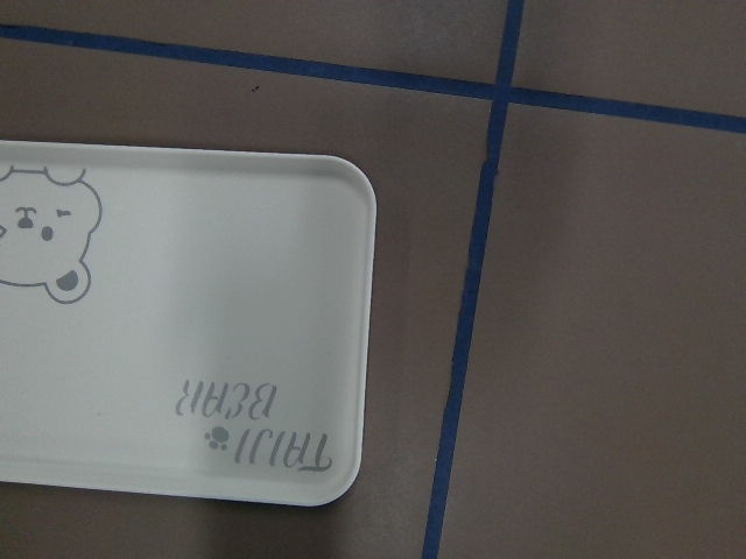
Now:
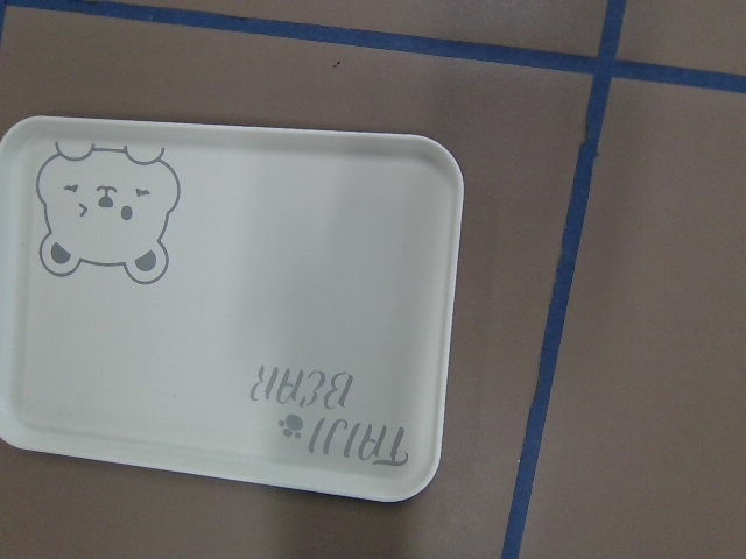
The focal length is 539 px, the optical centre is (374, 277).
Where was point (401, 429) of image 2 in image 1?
[324, 435]
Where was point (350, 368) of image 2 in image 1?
[273, 379]
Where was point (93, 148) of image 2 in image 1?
[12, 170]
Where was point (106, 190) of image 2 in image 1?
[26, 211]
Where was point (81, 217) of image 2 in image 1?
[1, 238]
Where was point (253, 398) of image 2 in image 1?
[179, 413]
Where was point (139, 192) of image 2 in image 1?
[60, 213]
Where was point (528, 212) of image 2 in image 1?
[437, 227]
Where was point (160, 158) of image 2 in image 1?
[81, 179]
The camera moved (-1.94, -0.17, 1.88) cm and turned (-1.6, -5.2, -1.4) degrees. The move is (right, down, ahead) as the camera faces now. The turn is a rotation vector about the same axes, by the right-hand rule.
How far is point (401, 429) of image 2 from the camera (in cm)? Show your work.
In image 1: (324, 435)
Lens distortion: small
Without the rotation = (324, 435) rotated by (1.6, 5.2, 1.4) degrees = (370, 417)
Disparity in x = 370 − 401 = -31 px
Pixels from centre = 370 − 374 = -4 px
Depth = (focal length × move right − pixels from centre × move ahead) / disparity = (539 × (-1.94) − (-4) × 1.88) / (-31) = (-1045.66 − (-7.52)) / (-31) = -1038.14 / (-31) = 33.5 cm
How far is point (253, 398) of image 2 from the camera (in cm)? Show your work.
In image 1: (179, 413)
Lens distortion: small
Without the rotation = (179, 413) rotated by (1.6, 5.2, 1.4) degrees = (231, 389)
Disparity in x = 231 − 253 = -22 px
Pixels from centre = 231 − 374 = -143 px
Depth = (focal length × move right − pixels from centre × move ahead) / disparity = (539 × (-1.94) − (-143) × 1.88) / (-22) = (-1045.66 − (-268.84)) / (-22) = -776.82 / (-22) = 35.3 cm
